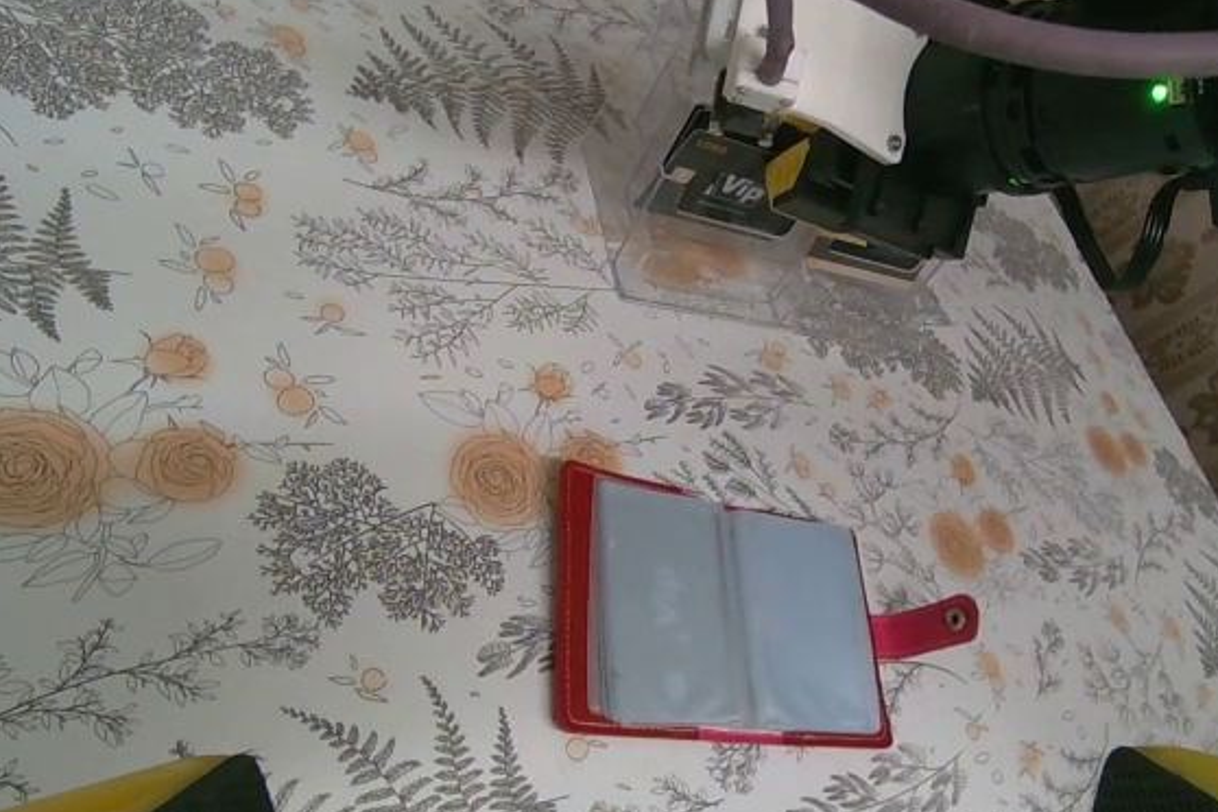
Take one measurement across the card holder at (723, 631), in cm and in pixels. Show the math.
Physical span ~ 9.9 cm
Opposite edges: (756, 741), (770, 514)
Apparent span = sqrt((770 - 756)**2 + (741 - 514)**2) = 227 px
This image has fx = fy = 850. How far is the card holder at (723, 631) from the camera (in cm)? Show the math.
Depth = focal length * physical span / apparent span = 850 * 9.9 / 227 = 37.1 cm
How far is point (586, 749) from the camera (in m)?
0.30
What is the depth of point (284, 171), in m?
0.34
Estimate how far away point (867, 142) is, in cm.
29.7
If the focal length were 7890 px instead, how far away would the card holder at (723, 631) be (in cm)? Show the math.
Depth = focal length * physical span / apparent span = 7890 * 9.9 / 227 = 344.1 cm
